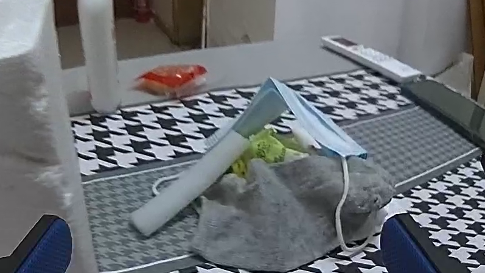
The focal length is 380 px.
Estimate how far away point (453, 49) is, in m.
2.022
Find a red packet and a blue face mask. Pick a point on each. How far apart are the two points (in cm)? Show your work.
Red packet: at (170, 77), depth ≈ 46.1 cm
Blue face mask: at (308, 122), depth ≈ 28.2 cm
Gap across the image ≈ 14.0 cm
Depth gap = 46.1 - 28.2 = 17.9 cm
Distance = √(gap across the image² + depth gap²) = √(14.0² + 17.9²) = 22.7 cm
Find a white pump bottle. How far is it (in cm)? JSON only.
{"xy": [98, 42], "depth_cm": 37.9}
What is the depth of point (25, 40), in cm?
13.1
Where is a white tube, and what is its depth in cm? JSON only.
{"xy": [188, 188], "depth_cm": 27.6}
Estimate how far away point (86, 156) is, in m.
0.342
